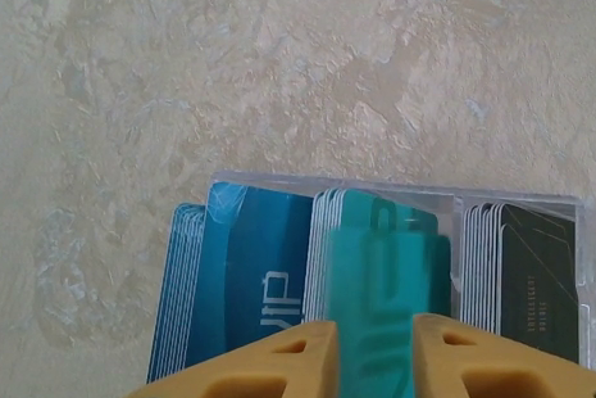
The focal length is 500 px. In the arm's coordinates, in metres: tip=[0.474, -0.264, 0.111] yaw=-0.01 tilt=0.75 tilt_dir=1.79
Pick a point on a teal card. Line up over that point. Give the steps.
Teal card: at (380, 274)
Going straight down, the gripper lands at: (399, 325)
Offset right in the image ≈ -0.005 m
Offset up in the image ≈ 0.012 m
Image right, in the arm's axes = (cos(yaw), sin(yaw)) = (cos(-0.01), sin(-0.01)) = (1.000, -0.010)
Image up, in the arm's axes = (-sin(yaw), cos(yaw)) = (0.010, 1.000)
Move = offset right × image right + offset up × image up = -0.005 × (1.000, -0.010) + 0.012 × (0.010, 1.000) = (-0.005, 0.012) m
Target = tip + move = (0.474, -0.264) + (-0.005, 0.012) = (0.469, -0.252) m
Length of the move = √((-0.005)² + 0.012²) = 0.013 m
Lined up before moving (within 0.02 m)? 0.013 < 0.02, so yes
